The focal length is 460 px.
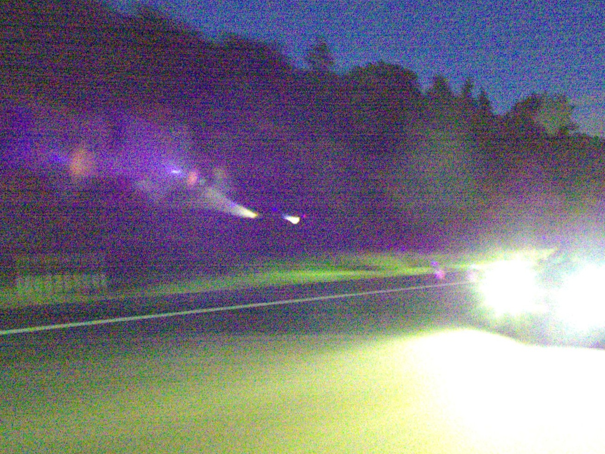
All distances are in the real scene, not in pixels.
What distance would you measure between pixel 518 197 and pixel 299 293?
100ft

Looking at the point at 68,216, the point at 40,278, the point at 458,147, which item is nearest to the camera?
the point at 40,278

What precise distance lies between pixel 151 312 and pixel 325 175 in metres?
14.8

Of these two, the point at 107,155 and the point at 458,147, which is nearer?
the point at 107,155

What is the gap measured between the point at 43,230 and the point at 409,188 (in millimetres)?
20544

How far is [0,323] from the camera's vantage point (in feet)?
27.2

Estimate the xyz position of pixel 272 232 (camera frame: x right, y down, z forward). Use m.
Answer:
(-1.22, 0.20, 19.50)

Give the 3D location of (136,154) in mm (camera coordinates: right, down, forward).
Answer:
(-6491, -2776, 19130)

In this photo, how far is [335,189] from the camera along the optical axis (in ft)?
75.4

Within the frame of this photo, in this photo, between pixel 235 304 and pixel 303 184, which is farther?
pixel 303 184

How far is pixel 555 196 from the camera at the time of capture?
37.1m

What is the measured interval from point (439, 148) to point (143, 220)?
21561mm

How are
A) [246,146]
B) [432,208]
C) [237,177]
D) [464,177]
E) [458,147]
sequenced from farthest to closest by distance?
[458,147]
[464,177]
[432,208]
[246,146]
[237,177]

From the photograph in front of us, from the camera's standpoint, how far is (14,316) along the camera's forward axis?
886 cm

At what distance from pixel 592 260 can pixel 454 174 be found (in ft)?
81.3

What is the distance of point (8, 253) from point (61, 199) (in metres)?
2.79

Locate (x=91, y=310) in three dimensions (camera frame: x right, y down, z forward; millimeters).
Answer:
(-4072, 1565, 9451)

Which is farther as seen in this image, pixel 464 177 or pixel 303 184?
pixel 464 177

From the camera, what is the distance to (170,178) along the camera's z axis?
19.1 meters

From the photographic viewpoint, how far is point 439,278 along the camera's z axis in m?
14.9

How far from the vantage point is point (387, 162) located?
95.1 feet

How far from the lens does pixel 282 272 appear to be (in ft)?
48.6

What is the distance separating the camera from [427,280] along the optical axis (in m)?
14.4
